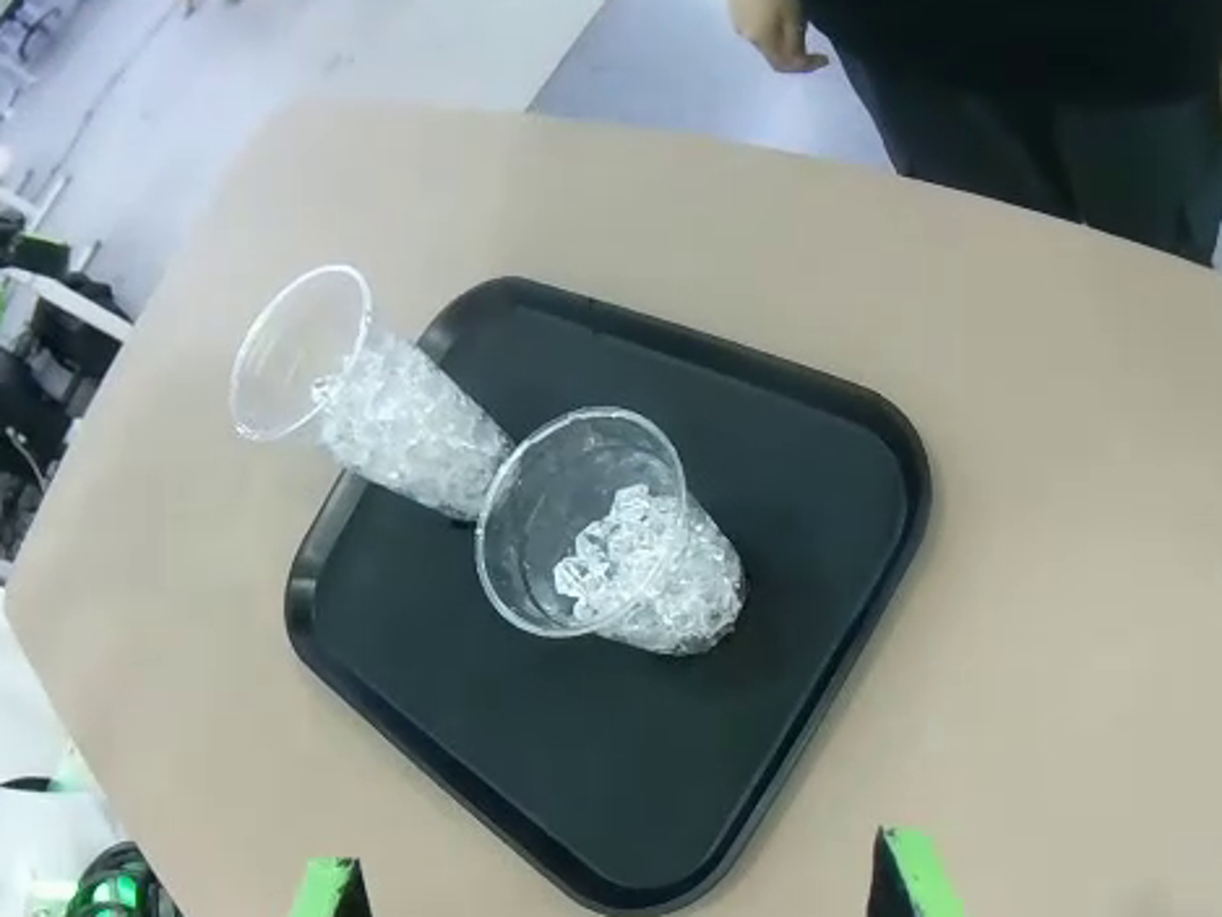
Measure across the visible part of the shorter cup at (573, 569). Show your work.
Actual span ≈ 8.8 cm
Endpoints: (501, 612), (691, 499)
Span in the image = √((691 - 501)² + (612 - 499)²) = 221 px
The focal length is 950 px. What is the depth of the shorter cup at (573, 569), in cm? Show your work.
Depth = focal length × actual span / span in the image = 950 × 8.8 / 221 = 37.8 cm
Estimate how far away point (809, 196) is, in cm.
46.8
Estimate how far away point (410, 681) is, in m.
0.54
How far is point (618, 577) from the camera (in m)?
0.37
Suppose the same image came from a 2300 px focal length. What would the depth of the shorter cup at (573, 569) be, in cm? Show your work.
Depth = focal length × actual span / span in the image = 2300 × 8.8 / 221 = 91.6 cm
